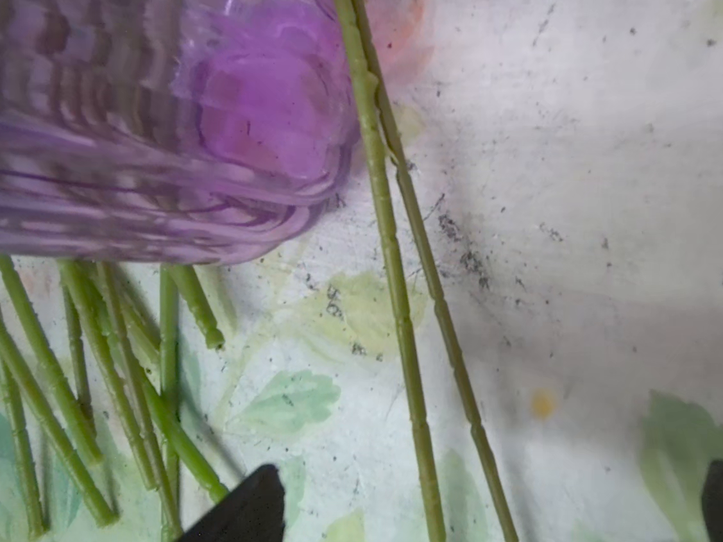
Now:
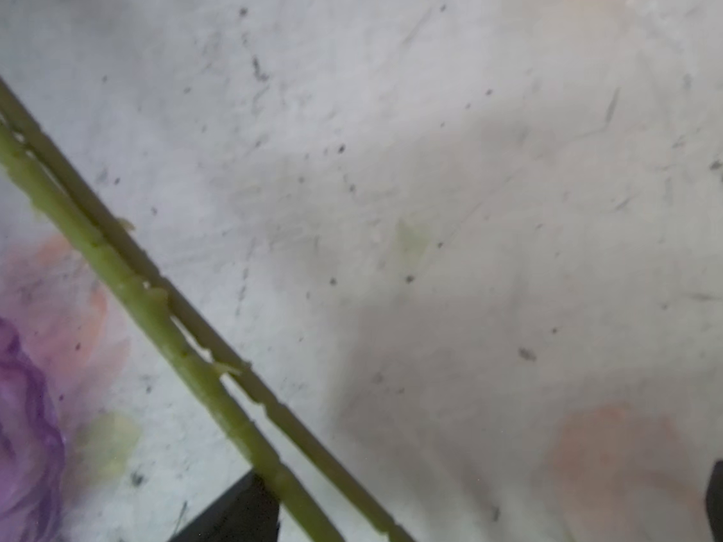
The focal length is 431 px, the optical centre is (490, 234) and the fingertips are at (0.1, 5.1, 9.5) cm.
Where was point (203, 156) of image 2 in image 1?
out of view
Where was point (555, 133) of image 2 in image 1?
out of view
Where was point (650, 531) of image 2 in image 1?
out of view
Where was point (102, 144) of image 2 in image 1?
out of view
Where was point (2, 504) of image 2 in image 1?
[319, 148]
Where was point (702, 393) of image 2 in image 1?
out of view
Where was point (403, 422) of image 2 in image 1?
[661, 174]
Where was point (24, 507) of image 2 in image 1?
[331, 154]
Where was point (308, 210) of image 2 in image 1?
out of view
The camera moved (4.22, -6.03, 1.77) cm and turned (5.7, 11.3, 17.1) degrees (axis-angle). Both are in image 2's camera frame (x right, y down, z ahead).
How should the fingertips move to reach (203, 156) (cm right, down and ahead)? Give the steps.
Same point in image 1: out of view, so can't triangulate
Depth by eye: about 12.1 cm
Right of the camera = (x - centre x) * depth / focal length = (203 - 490) * 12.1 / 431 = -8.1 cm
Down from the camera = (y - centre y) * depth / focal length = (156 - 234) * 12.1 / 431 = -2.2 cm
Offset = (right, down, depth) - fingertips = (-8.1, -2.2, 12.1) - (0.1, 5.1, 9.5) = (-8.2, -7.3, 2.6) cm
Between the fingers? no
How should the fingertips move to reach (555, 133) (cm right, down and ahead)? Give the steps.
Same point in image 1: out of view, so can't triangulate
Depth by eye: about 11.1 cm
Right of the camera: about 1.7 cm
Down from the camera: about -2.4 cm
Offset = (right, down, depth) - fingertips = (1.7, -2.4, 11.1) - (0.1, 5.1, 9.5) = (1.6, -7.5, 1.6) cm
Between the fingers? no
